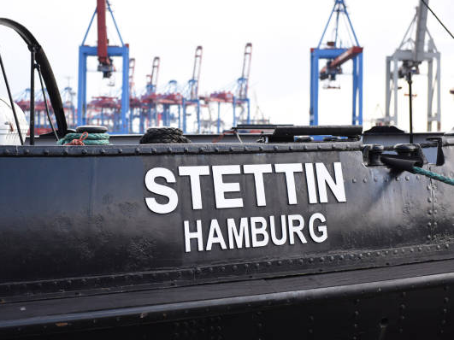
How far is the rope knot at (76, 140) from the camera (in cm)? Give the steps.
Edge pixels: (66, 145), (87, 132)
Physical size ≈ 15.5 cm
Apparent size = √((87 - 66)² + (145 - 132)²) = 25 px
Focal length ≈ 510 px
Distance from the camera = focal length · physical size / apparent size = 510 · 15.5 / 25 = 316.2 cm
